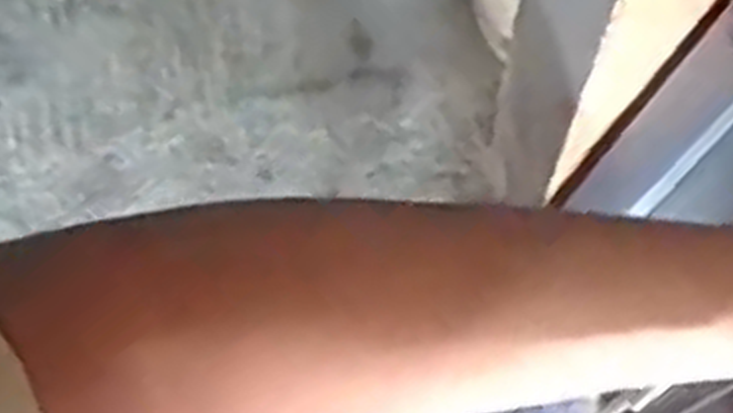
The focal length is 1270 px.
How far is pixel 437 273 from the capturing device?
0.385 m

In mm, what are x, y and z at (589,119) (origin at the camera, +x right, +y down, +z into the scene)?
(147, -57, 832)

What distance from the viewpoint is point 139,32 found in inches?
51.10

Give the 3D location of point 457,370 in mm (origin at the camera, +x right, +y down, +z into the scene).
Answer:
(28, 51, 392)

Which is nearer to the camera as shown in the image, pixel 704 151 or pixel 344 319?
pixel 344 319

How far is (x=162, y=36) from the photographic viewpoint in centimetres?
129.5

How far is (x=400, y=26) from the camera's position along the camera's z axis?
131.9cm

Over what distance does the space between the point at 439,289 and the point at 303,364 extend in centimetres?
4.8

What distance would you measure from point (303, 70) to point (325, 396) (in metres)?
0.908

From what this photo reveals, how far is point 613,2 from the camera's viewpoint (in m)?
0.694

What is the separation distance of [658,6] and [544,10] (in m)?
0.180

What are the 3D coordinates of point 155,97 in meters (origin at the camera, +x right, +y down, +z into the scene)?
(-0.211, -0.109, 1.284)

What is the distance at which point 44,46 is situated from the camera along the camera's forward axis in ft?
4.259

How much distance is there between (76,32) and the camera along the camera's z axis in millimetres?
1304

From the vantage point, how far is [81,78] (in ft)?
4.231

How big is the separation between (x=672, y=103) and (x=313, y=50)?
0.591 metres

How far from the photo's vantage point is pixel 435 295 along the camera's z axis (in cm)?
38.4

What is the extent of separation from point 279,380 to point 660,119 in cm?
45.4

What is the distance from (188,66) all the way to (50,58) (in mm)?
139
